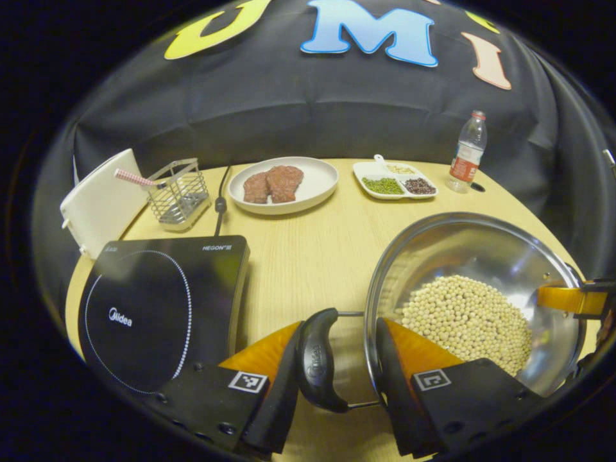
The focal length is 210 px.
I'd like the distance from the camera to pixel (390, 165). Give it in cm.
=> 45.5
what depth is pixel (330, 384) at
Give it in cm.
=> 7.9
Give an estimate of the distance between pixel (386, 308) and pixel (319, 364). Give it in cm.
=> 9.6
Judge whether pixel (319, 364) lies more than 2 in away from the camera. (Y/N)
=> Y.
